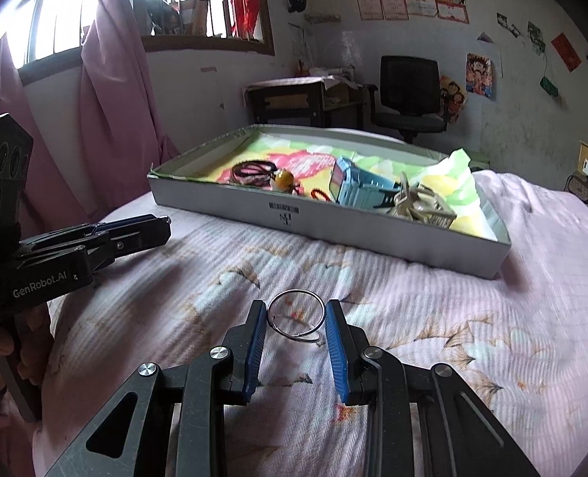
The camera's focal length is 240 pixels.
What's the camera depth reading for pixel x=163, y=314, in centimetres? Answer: 11.1 cm
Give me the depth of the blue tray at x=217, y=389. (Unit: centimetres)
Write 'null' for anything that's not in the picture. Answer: null
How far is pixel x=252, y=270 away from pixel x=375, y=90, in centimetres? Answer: 175.4 cm
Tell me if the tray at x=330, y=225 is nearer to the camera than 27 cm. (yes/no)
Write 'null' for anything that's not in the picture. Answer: Yes
